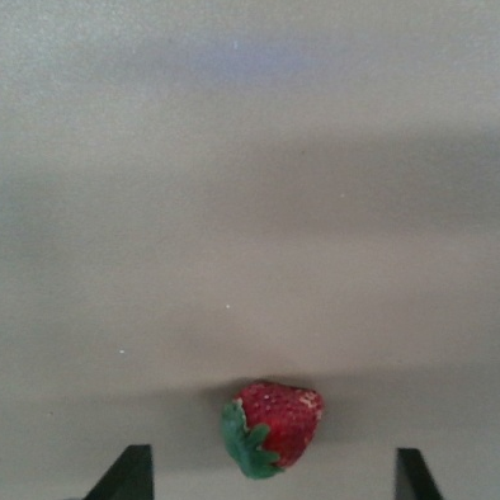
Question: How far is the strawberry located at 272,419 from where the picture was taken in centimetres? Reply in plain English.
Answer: Maybe 16.6 cm.

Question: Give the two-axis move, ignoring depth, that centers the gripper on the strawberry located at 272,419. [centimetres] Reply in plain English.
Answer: Move the gripper 0.2 cm to the left and 1.4 cm up.

